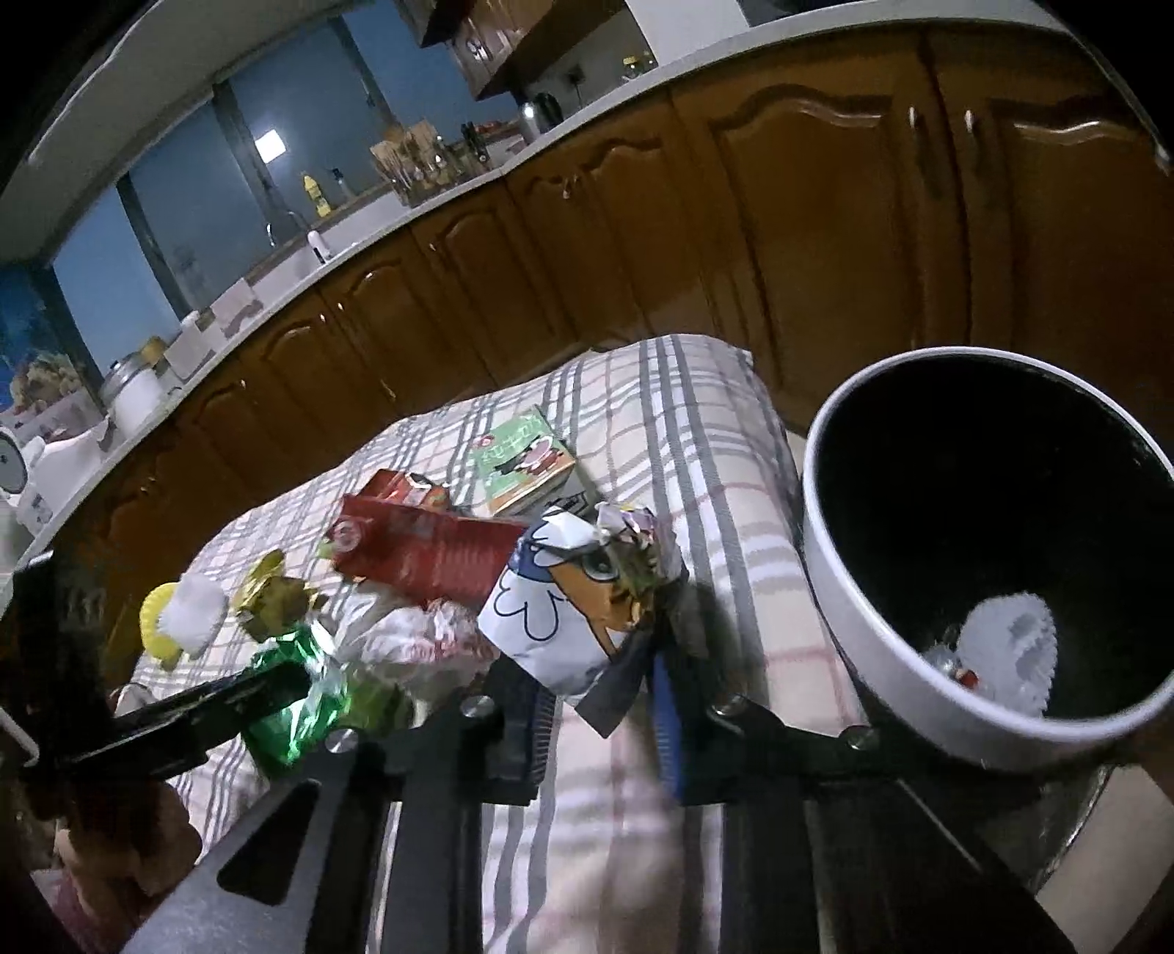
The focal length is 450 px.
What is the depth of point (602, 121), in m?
0.680
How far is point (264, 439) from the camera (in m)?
1.208
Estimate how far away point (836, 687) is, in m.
0.114
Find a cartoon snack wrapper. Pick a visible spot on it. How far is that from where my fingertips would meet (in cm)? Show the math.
Where the fingertips would meet: at (598, 626), depth ~ 12.9 cm
Cartoon snack wrapper: at (569, 607), depth ~ 9.3 cm
Forward = object depth - fingertip depth = 9.3 - 12.9 = -3.6 cm
Right of the fingertips ~ -0.7 cm
Down from the fingertips ~ -1.4 cm
Distance = sqrt(forward**2 + right**2 + down**2) = sqrt((-3.6)**2 + (-0.7)**2 + (-1.4)**2) = 3.9 cm
